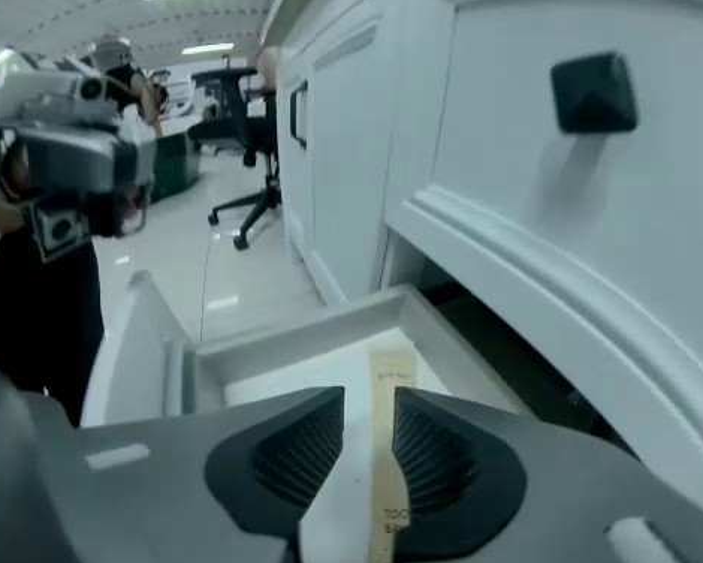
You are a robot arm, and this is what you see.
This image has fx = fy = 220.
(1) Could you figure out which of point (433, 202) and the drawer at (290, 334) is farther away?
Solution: the drawer at (290, 334)
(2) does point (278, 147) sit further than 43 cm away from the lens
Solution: yes
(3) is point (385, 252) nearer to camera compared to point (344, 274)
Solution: yes
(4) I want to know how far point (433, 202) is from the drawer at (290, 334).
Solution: 15.7 cm
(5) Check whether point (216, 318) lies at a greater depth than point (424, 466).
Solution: yes
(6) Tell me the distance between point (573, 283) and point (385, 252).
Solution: 17.3 cm
